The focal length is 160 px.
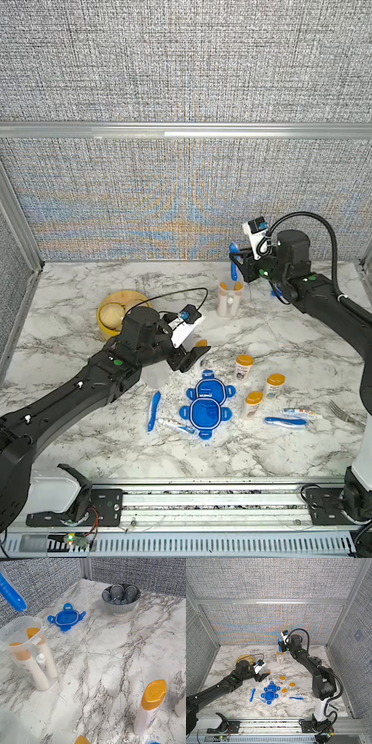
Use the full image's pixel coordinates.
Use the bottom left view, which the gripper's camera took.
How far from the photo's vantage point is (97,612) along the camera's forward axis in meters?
0.524

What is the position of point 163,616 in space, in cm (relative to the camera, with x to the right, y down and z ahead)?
(20.7, -9.2, 48.6)

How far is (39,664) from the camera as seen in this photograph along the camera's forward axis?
0.286 m

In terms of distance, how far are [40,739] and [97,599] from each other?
0.460m

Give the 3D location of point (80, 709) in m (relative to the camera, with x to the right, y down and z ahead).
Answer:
(-0.026, 0.112, 0.303)

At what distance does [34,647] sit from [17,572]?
34.9 centimetres

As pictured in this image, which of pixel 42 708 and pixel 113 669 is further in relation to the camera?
pixel 113 669

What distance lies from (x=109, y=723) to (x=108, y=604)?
12.04 inches

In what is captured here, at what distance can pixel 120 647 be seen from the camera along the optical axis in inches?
16.26

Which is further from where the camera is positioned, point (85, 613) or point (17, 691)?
point (85, 613)

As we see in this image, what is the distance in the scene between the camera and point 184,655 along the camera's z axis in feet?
1.254

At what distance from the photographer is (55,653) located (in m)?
0.409

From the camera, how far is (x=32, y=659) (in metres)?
0.271

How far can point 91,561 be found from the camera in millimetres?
732

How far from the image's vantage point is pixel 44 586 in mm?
586

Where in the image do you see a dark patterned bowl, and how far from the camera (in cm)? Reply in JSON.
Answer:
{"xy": [120, 598], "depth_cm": 52.7}

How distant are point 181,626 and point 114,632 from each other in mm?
183

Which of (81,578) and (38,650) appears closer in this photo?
(38,650)
